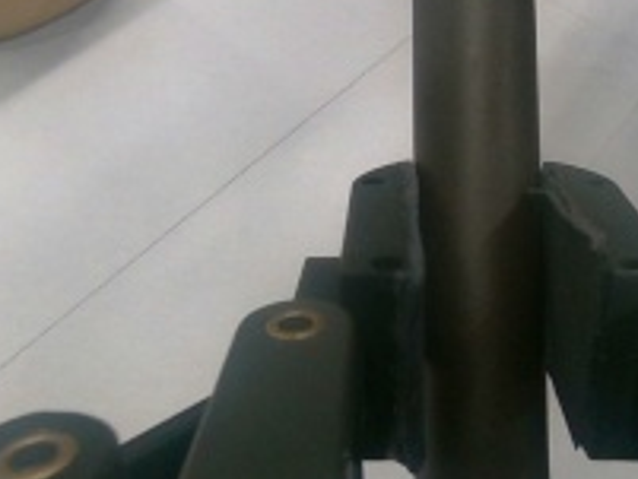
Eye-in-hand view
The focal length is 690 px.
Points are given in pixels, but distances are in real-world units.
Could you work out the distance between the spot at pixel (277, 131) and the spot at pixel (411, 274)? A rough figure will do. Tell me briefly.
It comes to 7 inches.
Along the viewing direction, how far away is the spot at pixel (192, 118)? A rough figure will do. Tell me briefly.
Estimated at 10 inches.
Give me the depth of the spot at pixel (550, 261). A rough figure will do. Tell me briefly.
The camera is 4 inches from the spot at pixel (550, 261).
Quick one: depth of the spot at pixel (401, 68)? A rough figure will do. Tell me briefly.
Close to 11 inches.
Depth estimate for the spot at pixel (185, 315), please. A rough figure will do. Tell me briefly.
8 inches from the camera.
